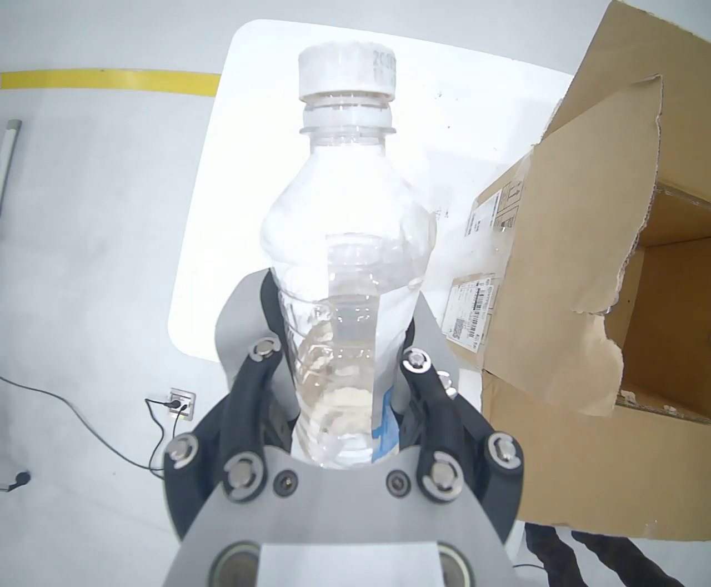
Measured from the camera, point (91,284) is one hundred nine centimetres away.
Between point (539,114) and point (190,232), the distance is sixty-one centimetres.
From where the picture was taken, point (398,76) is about forty-three centimetres away.
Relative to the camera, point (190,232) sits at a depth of forty-four centimetres.
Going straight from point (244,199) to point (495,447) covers forty-seven centimetres.
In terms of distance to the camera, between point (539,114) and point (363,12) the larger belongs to point (363,12).
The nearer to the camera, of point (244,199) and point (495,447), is point (495,447).
